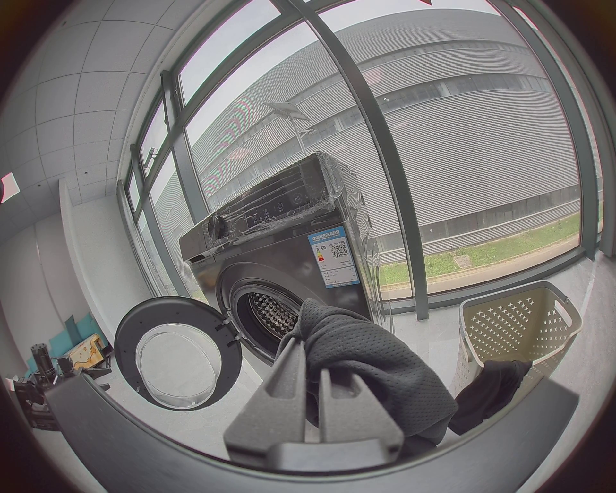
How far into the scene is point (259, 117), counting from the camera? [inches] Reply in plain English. The photo places point (259, 117) at a depth of 35.7 in.
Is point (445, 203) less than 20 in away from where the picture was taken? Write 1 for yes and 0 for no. 0
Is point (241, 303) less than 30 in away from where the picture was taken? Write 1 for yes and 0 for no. 1
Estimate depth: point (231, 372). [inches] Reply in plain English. The distance between the lens and point (231, 372) is 19.7 in.
